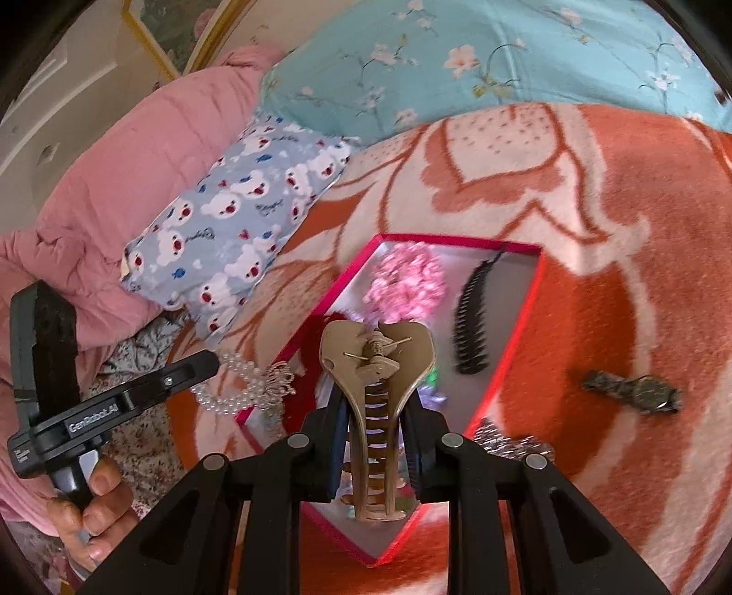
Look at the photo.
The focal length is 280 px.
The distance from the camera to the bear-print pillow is 17.2 in.
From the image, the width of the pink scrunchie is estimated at 3.2 in.
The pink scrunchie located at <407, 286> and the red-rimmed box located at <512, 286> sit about 3.9 in from each other.
